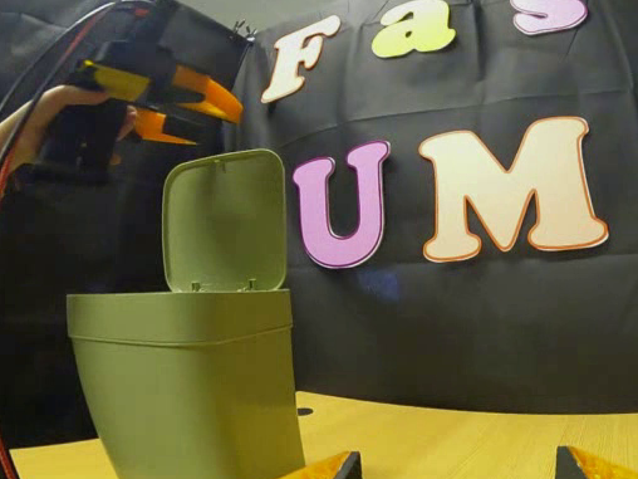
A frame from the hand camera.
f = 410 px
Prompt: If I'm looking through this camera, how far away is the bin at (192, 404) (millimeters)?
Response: about 306 millimeters

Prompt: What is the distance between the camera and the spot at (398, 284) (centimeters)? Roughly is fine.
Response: about 87 centimeters

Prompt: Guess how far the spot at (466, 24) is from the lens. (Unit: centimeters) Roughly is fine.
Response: about 87 centimeters

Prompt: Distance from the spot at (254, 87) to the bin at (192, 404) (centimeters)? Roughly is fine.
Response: about 138 centimeters

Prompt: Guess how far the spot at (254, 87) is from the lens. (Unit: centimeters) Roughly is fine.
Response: about 142 centimeters

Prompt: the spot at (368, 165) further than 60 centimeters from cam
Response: yes

